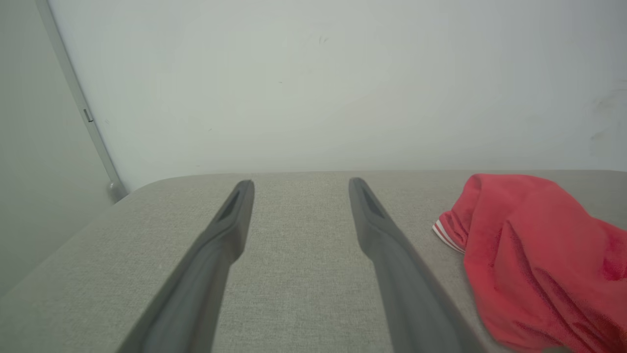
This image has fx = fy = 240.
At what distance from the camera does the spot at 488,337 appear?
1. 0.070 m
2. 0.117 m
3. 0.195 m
3
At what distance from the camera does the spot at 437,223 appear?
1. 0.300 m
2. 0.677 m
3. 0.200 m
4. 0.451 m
1
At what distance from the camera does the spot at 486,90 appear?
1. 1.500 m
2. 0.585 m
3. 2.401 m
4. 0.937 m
2
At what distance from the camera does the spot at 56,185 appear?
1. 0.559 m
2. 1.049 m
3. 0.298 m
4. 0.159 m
1
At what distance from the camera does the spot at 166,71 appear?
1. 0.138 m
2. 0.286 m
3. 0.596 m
3
